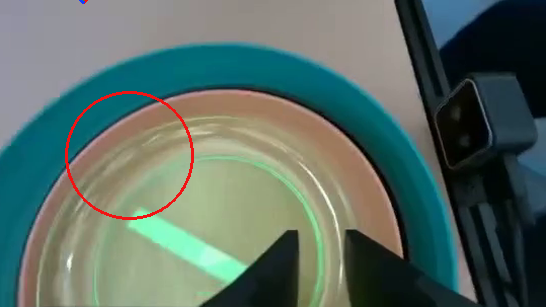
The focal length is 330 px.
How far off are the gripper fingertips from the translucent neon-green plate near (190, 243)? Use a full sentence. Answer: The distance separating the translucent neon-green plate near (190, 243) from the fingertips is 10.5 cm.
